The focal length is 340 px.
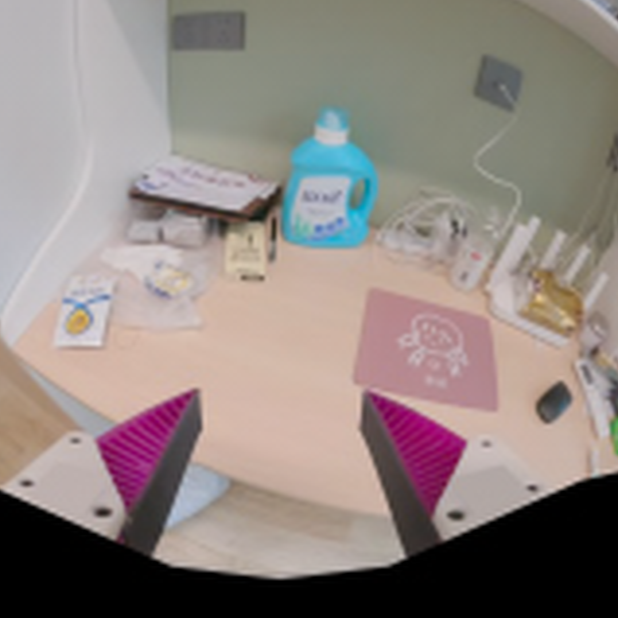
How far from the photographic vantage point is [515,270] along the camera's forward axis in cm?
67.6

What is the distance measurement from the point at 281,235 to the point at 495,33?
62.8 centimetres

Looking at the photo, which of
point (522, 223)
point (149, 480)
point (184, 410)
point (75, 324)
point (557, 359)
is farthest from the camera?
point (522, 223)

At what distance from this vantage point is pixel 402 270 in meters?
0.687

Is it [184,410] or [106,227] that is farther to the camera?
[106,227]

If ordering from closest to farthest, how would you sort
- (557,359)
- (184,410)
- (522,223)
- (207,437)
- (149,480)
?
(149,480) → (184,410) → (207,437) → (557,359) → (522,223)

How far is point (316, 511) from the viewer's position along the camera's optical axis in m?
1.024

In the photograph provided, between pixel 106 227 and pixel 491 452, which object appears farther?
pixel 106 227

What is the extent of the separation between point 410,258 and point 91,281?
0.646 meters

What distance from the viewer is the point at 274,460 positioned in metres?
0.407

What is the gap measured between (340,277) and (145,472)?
58.0 centimetres

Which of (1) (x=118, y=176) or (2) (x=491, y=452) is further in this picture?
(1) (x=118, y=176)

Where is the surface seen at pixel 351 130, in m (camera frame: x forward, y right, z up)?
(0.620, 0.093, 0.359)

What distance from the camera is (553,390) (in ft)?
1.611

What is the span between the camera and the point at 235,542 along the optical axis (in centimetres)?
91.2

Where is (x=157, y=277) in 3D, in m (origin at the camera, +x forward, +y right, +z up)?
(0.528, -0.252, 0.048)

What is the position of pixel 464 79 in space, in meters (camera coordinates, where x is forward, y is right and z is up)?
(0.482, 0.308, 0.417)

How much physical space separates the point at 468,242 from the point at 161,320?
57.0cm

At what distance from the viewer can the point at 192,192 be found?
25.46 inches

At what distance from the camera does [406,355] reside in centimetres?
54.3

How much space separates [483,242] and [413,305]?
181mm

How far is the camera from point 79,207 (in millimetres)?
509

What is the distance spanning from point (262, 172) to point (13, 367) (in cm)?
145.5
